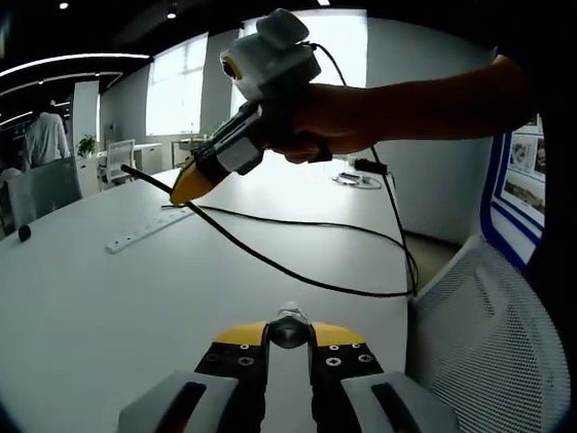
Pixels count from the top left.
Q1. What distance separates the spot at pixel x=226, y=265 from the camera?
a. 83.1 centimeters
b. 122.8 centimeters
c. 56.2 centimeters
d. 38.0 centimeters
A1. d

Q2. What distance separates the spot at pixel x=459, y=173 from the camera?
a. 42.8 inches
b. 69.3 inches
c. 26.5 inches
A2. b

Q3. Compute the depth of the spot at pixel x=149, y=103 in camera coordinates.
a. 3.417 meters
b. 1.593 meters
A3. a

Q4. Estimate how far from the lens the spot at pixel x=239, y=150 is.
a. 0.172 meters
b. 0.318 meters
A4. a

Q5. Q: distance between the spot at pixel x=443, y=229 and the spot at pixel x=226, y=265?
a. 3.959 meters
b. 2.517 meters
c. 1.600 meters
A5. b

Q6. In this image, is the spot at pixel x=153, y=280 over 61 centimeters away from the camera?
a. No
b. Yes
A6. a

